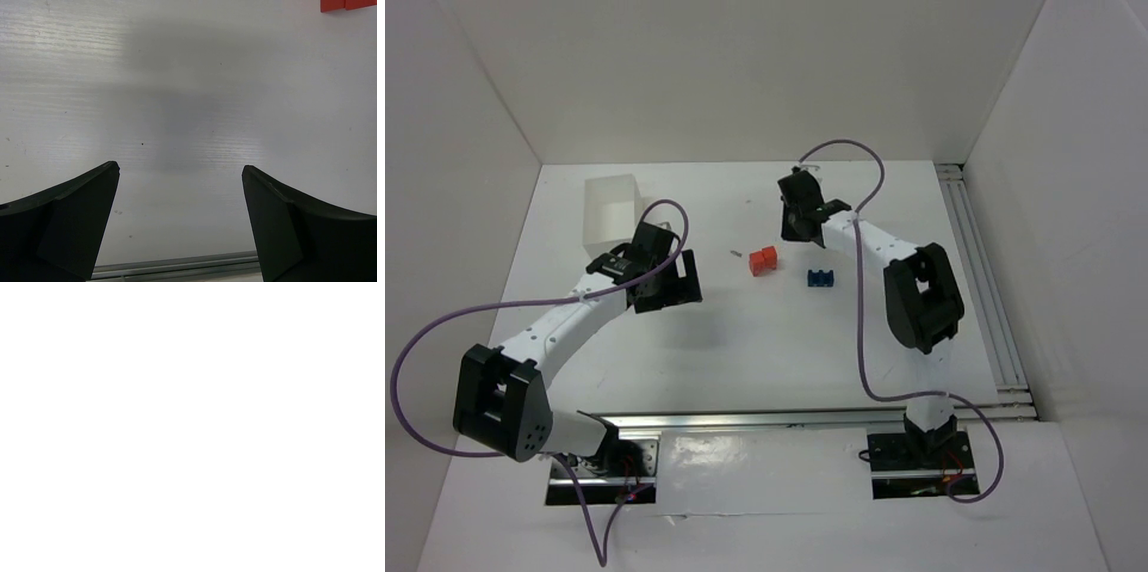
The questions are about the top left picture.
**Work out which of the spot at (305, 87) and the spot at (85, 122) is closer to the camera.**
the spot at (85, 122)

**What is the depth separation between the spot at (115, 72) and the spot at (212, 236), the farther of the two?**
about 10.0 centimetres

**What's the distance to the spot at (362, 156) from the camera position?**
about 31.5 centimetres

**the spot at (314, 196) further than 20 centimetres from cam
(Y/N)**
Y

